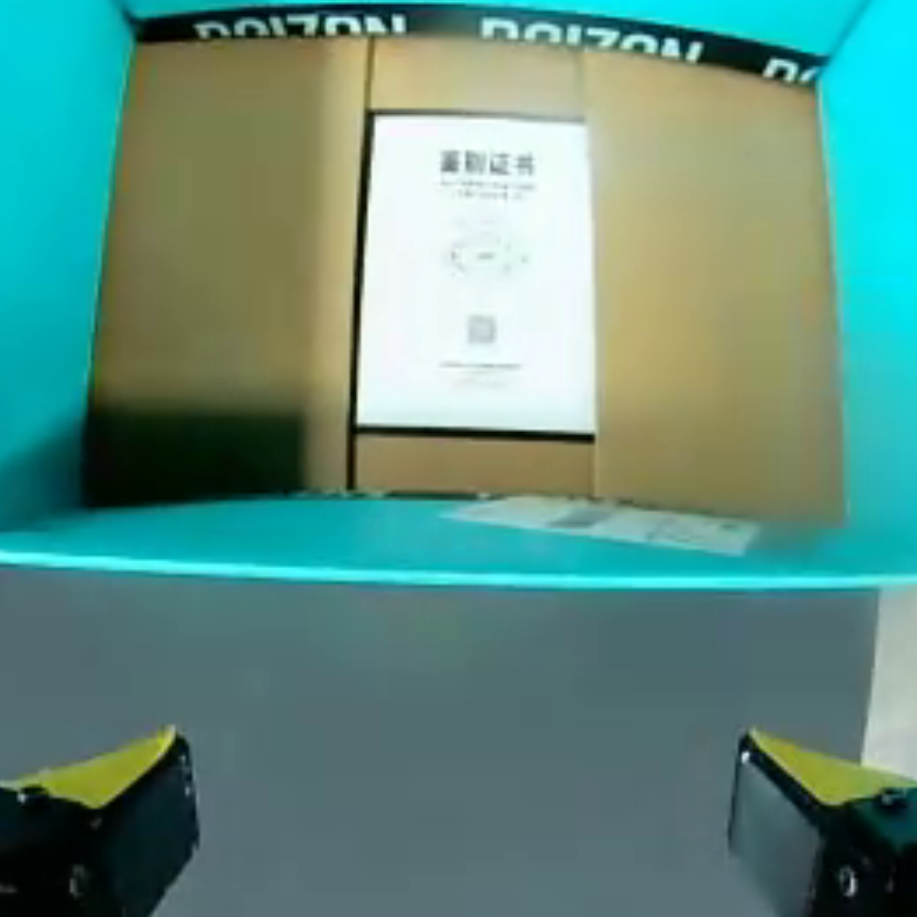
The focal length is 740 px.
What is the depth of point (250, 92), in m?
0.343
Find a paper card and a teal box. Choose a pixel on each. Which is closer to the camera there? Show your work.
Paper card: pixel (474, 274), depth ≈ 34.9 cm
Teal box: pixel (15, 187), depth ≈ 25.0 cm
Comparison: 25.0 < 34.9
Answer: teal box
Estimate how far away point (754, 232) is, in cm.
34.8
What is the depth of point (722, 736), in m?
0.353
